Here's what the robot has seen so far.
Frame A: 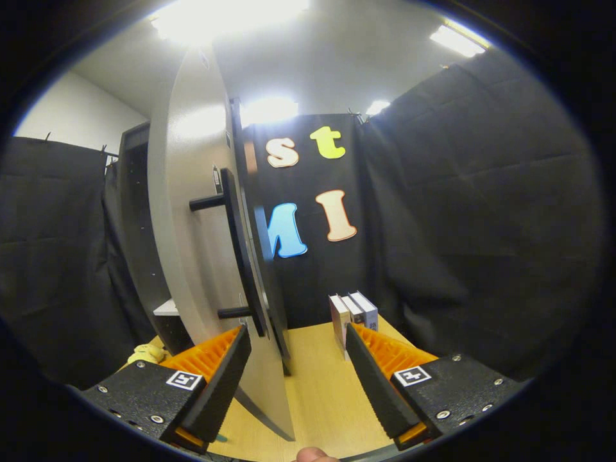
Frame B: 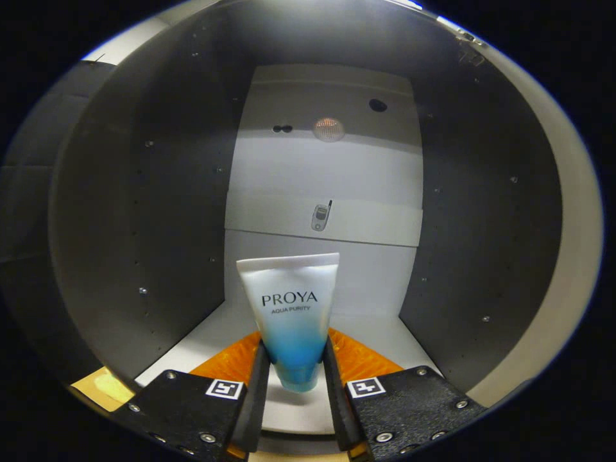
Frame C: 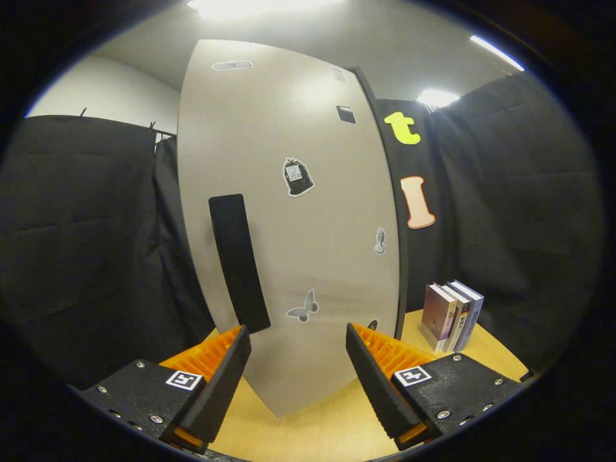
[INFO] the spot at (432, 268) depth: 96 centimeters
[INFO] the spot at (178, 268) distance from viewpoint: 91 centimeters
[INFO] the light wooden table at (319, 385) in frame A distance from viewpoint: 42 centimeters
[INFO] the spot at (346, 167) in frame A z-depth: 110 centimeters
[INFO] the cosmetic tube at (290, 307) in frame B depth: 10 centimeters
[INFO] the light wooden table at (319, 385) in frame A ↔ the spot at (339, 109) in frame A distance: 165 centimeters
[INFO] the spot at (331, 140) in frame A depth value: 110 centimeters
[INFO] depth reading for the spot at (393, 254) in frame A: 103 centimeters
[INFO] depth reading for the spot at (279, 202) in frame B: 35 centimeters
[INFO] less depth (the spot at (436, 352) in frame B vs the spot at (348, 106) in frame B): The spot at (436, 352) in frame B
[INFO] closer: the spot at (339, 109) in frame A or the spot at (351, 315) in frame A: The spot at (351, 315) in frame A
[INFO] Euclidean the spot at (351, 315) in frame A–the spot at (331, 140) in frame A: 105 centimeters
